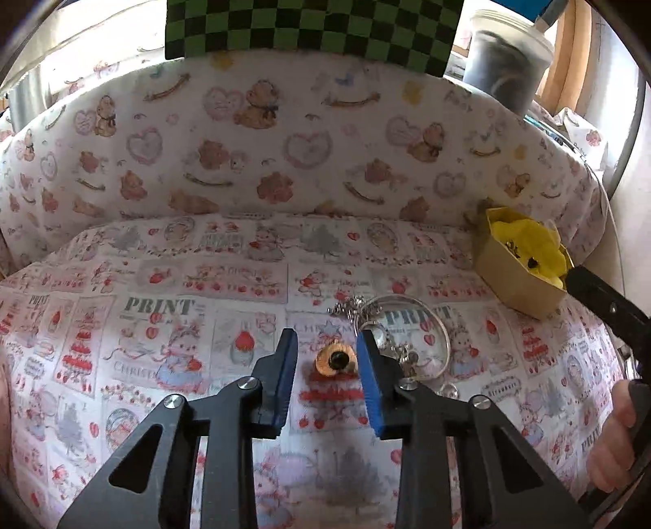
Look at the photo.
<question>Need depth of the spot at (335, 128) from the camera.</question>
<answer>Roughly 16.0 centimeters from the viewpoint.</answer>
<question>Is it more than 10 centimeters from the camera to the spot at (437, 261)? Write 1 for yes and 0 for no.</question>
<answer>1</answer>
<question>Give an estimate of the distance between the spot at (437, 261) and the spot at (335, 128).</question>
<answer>Roughly 13.7 centimeters.</answer>
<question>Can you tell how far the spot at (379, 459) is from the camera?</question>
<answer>The depth is 9.8 centimeters.</answer>
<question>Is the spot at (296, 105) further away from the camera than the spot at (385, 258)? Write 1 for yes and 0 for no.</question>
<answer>0</answer>
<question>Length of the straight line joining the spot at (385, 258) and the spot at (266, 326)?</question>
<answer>roughly 10.8 centimeters</answer>
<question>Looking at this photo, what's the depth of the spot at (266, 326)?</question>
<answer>Looks like 14.1 centimeters.</answer>
